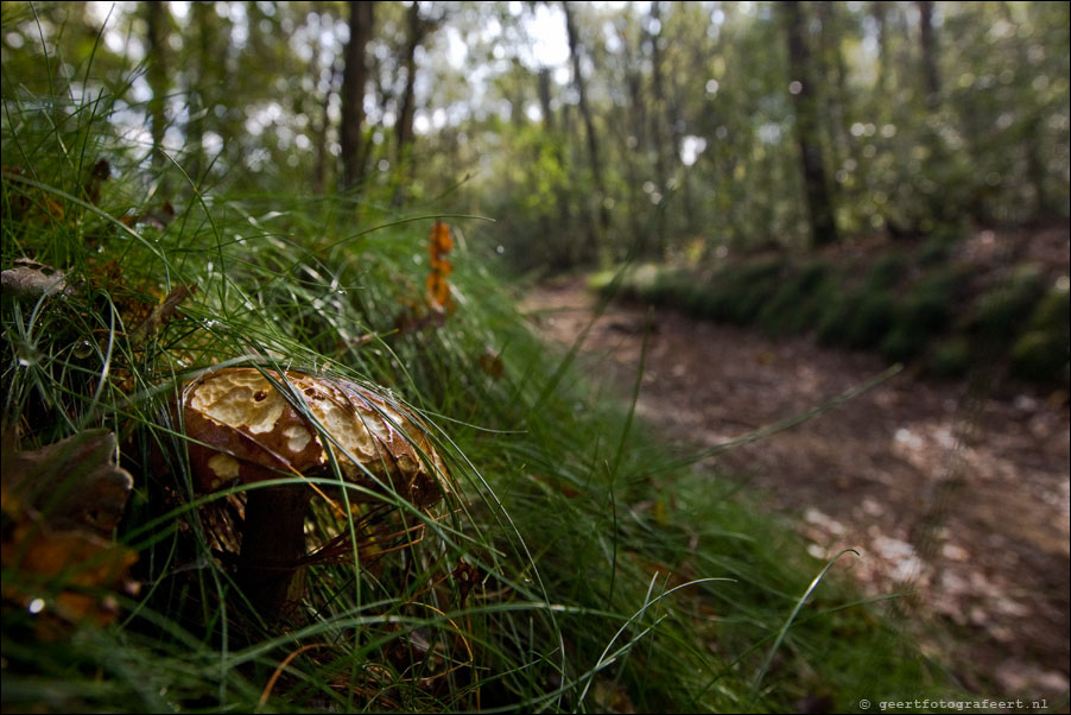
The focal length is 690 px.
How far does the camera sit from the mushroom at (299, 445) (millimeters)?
254 millimeters

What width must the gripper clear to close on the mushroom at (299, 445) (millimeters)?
95 millimeters

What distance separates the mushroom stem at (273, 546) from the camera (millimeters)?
272 millimeters

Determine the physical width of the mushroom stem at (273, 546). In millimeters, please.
25 millimeters

